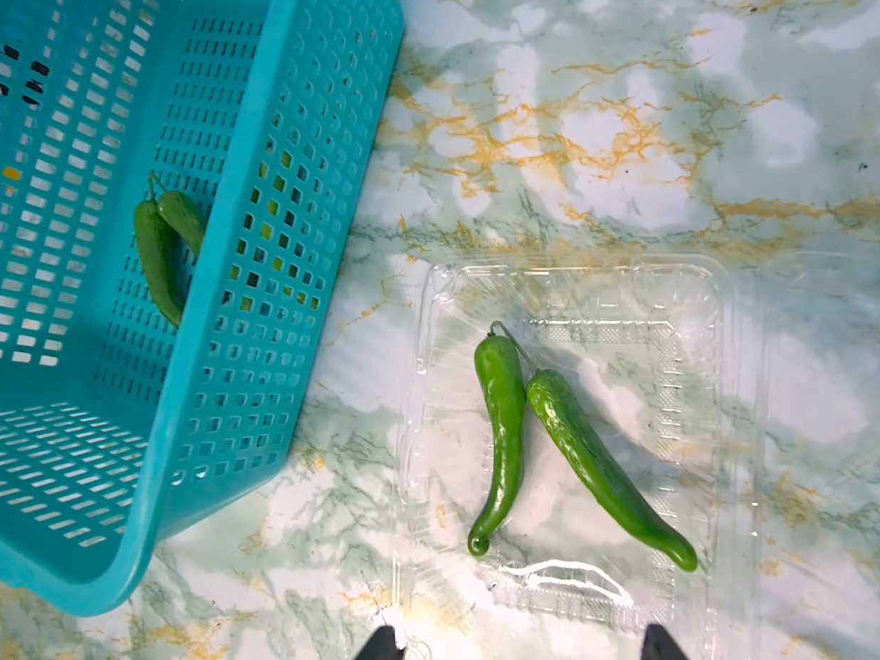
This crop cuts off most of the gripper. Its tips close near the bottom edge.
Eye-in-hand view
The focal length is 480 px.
Q: tcp to the teal basket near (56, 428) along the approach axis, how far
Answer in a sentence.
A: Counting only the direction the gripper points, the teal basket is ahead of the jaw tips by 7.2 in.
Q: Is the teal basket located on the left relative to the gripper in this image? Reply YES or NO.
A: YES
